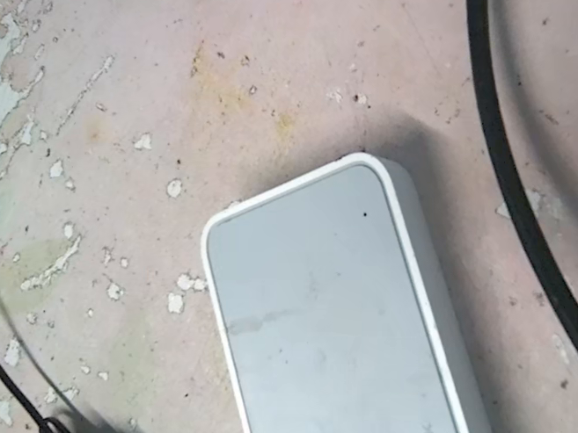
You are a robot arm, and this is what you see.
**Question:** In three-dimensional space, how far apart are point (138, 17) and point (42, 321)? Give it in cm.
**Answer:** It comes to 12.7 centimeters.

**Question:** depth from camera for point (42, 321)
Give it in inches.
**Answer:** Roughly 10.6 inches from the viewpoint.

